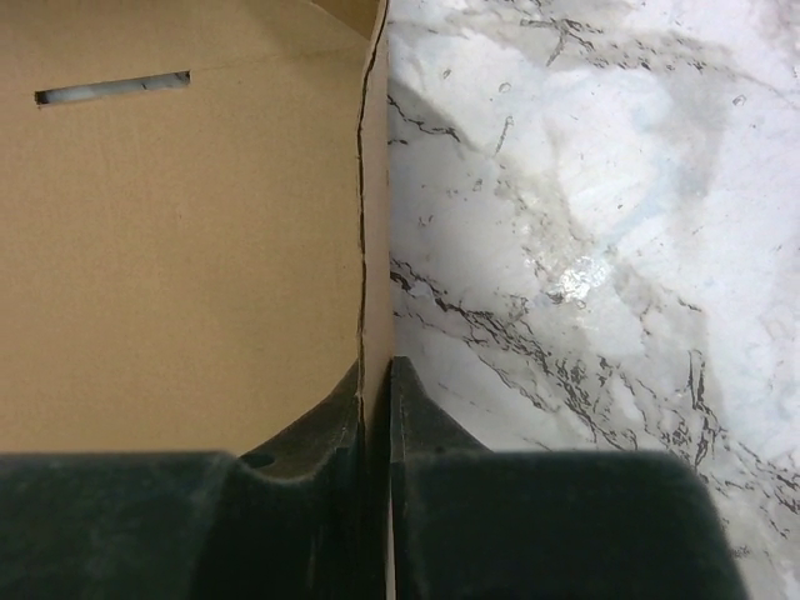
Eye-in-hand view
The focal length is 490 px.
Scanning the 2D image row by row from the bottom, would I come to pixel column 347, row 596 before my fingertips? Yes
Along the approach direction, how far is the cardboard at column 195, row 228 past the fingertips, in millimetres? 46 millimetres
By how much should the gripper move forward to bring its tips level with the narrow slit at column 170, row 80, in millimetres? 78 millimetres
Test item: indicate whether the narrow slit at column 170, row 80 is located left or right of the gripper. Left
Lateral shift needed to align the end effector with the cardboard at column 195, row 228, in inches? 2.6 inches left
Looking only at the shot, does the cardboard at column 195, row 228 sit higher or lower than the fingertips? Higher
